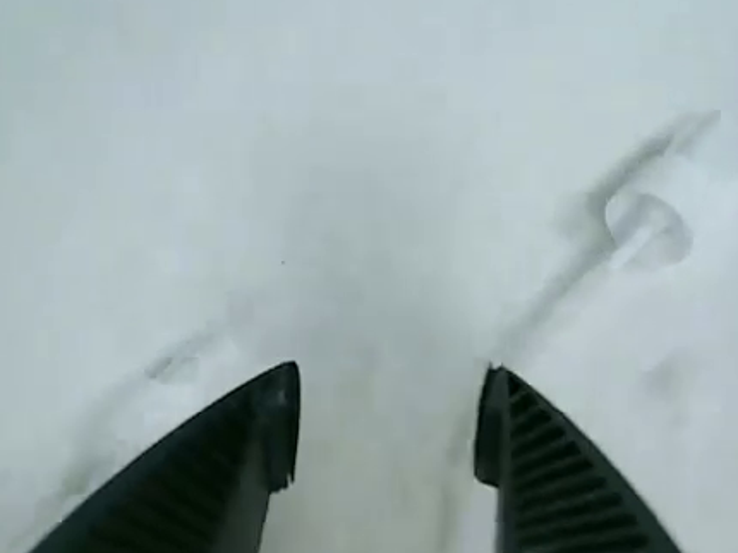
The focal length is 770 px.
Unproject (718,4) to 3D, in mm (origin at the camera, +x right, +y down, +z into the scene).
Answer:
(118, -92, 268)

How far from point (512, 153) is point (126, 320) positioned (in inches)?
5.00

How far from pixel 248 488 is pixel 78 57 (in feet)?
0.768

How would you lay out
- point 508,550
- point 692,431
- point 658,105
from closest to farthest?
point 508,550 → point 692,431 → point 658,105

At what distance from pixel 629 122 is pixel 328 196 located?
95mm

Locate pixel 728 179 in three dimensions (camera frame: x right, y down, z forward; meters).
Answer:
(0.103, -0.028, 0.226)

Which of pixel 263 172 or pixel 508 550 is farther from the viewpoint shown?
pixel 263 172

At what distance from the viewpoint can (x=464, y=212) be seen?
23.1 cm

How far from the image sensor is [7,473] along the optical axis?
200 millimetres

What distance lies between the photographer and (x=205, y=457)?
112 millimetres

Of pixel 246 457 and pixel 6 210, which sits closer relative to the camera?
pixel 246 457

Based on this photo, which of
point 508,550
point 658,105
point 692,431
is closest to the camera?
point 508,550

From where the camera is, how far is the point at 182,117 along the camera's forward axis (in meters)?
0.270

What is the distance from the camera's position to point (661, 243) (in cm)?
21.7

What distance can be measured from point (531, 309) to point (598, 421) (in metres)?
0.035

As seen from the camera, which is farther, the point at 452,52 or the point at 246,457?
the point at 452,52

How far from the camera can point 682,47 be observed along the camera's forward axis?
0.259m

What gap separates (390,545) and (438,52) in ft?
0.559

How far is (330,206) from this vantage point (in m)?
0.239

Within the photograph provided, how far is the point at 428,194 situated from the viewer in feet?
0.776

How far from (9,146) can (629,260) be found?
0.686 ft

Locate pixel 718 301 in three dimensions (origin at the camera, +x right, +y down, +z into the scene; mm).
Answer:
(91, 7, 204)

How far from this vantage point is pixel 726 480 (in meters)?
0.178
